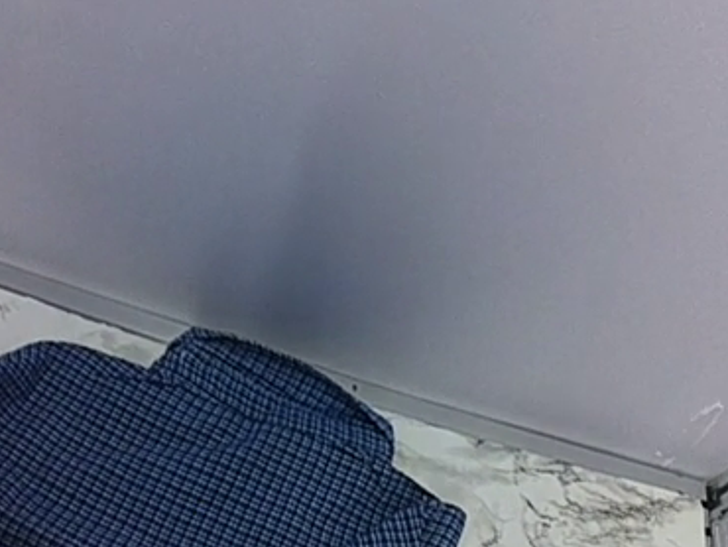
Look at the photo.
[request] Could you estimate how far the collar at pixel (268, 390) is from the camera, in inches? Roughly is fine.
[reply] It's 19 in away.
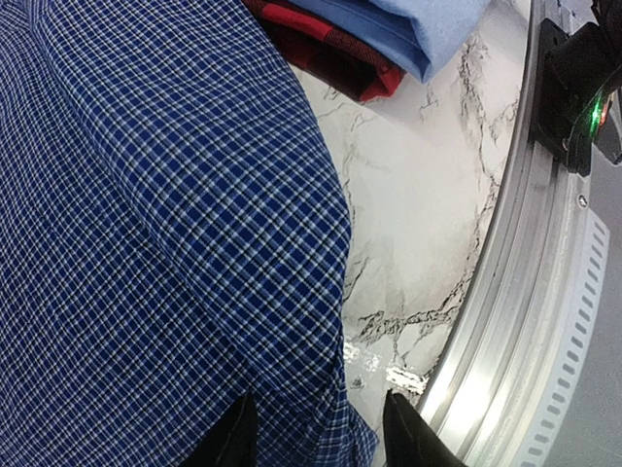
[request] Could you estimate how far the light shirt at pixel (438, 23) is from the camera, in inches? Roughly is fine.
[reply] It's 5 in away.
